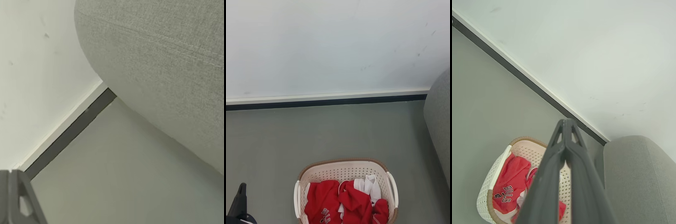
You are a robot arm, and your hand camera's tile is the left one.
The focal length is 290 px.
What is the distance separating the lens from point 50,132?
73.2 centimetres

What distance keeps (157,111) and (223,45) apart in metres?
0.135

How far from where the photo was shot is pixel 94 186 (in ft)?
2.142

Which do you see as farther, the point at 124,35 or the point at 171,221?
the point at 171,221

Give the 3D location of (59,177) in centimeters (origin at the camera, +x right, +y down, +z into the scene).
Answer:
(-12.7, 16.4, 73.2)

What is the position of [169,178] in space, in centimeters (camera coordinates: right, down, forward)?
(10.3, 12.3, 57.2)

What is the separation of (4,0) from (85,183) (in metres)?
0.421

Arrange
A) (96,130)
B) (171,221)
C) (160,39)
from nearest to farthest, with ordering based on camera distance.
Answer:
(160,39)
(171,221)
(96,130)

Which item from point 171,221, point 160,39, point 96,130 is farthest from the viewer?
point 96,130

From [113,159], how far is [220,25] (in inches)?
17.98

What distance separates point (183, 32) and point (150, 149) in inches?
15.23

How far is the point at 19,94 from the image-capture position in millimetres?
655

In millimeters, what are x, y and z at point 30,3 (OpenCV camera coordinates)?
(-160, -215, 597)

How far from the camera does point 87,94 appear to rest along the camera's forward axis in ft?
2.415

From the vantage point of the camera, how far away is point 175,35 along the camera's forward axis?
286mm

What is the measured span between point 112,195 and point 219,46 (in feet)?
1.413

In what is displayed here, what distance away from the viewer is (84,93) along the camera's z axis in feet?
2.399

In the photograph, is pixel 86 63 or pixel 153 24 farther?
pixel 86 63

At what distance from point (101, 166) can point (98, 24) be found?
1.208 ft

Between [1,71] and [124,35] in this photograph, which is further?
[1,71]

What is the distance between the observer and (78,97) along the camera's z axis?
72.7 centimetres

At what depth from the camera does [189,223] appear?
0.502 meters

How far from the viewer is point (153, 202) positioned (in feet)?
1.830
